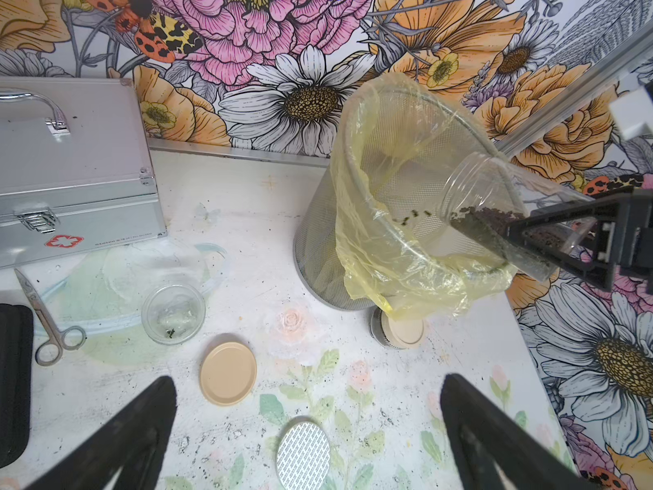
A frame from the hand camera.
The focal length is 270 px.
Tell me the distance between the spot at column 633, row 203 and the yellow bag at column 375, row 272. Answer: 20.4 cm.
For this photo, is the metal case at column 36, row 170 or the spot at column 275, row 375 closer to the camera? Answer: The metal case at column 36, row 170.
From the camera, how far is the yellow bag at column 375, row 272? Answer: 29.9 cm.
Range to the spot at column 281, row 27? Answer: 39.7 cm.
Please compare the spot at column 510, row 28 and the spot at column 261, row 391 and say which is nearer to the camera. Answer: The spot at column 261, row 391.
